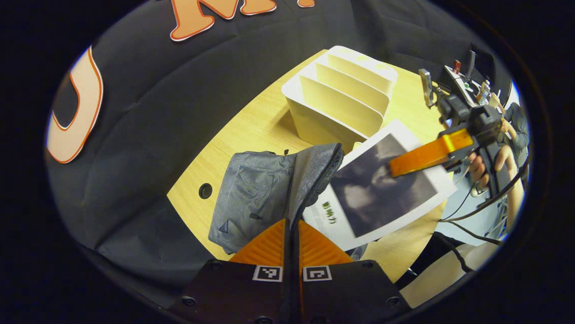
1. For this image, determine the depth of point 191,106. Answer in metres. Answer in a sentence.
Seen from the camera, point 191,106 lies at a depth of 0.355m.
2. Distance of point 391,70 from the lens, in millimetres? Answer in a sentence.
The range from the camera to point 391,70 is 353mm.
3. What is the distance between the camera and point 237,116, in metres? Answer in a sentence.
Point 237,116 lies at roughly 0.532m from the camera.
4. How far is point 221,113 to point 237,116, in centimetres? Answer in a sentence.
Going straight from point 221,113 to point 237,116 covers 7.4cm.
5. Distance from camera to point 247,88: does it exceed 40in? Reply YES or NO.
NO
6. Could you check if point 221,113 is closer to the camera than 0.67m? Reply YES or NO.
YES
